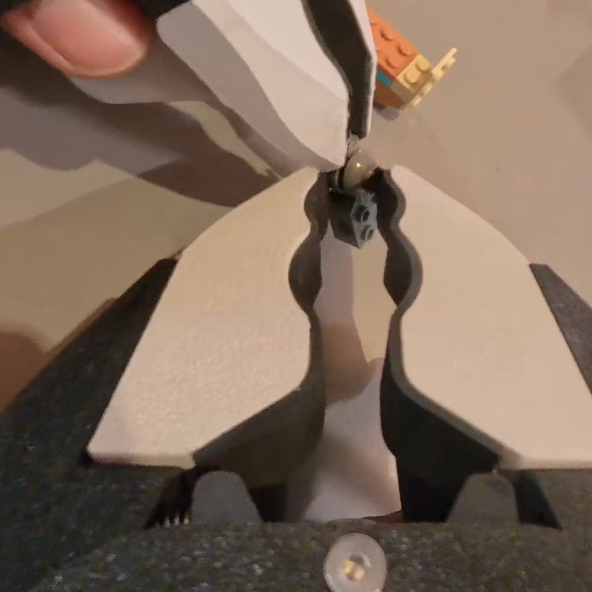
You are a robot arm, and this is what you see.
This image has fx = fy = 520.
Estimate the camera's range to the spot at <299, 156>. Use a full sentence.
From where the picture was taken, the spot at <299, 156> is about 118 mm away.
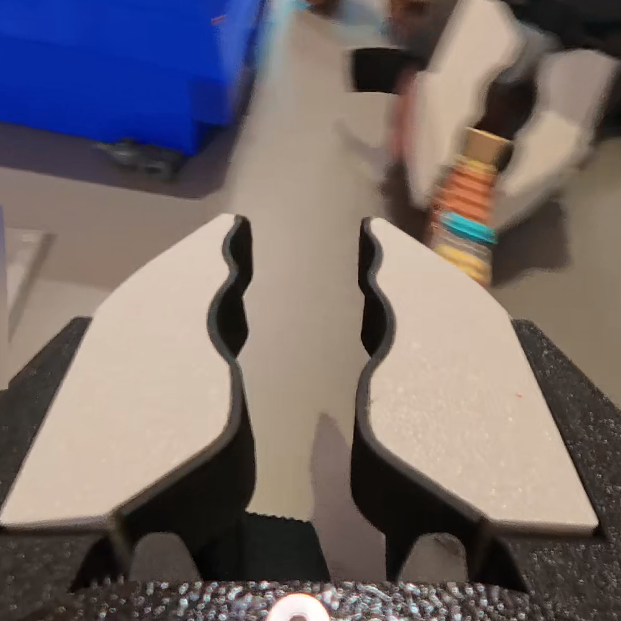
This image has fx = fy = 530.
Estimate the camera's range to the spot at <216, 548>. Use a full sentence.
From where the picture was taken, the spot at <216, 548> is about 167 mm away.
